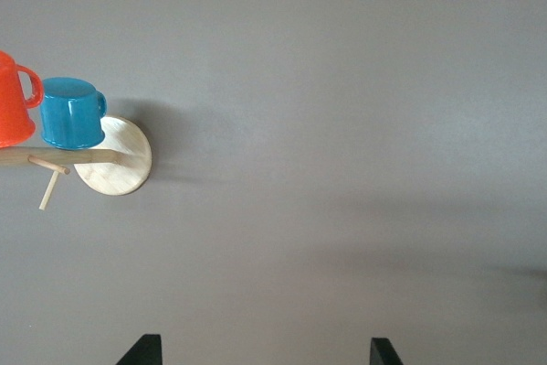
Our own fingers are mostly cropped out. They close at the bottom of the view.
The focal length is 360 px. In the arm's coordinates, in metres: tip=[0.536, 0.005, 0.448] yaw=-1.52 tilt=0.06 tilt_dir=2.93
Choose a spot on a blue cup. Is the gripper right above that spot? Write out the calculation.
Blue cup: pixel (73, 107)
Going straight down, the gripper lands at: (286, 221)
Error right in the image ≈ -0.256 m
Error up in the image ≈ 0.170 m
Image right, in the arm's axes = (cos(yaw), sin(yaw)) = (cos(-1.52), sin(-1.52)) = (0.051, -0.999)
Image up, in the arm's axes = (-sin(yaw), cos(yaw)) = (0.999, 0.051)
Move = error right · image right + error up · image up = -0.256 · (0.051, -0.999) + 0.170 · (0.999, 0.051) = (0.157, 0.264) m
New position = tip + move = (0.536, 0.005) + (0.157, 0.264) = (0.693, 0.269) m
Length of the move = √(0.157² + 0.264²) = 0.307 m
Lined up (within 0.02 m)? 0.307 ≥ 0.02, so no
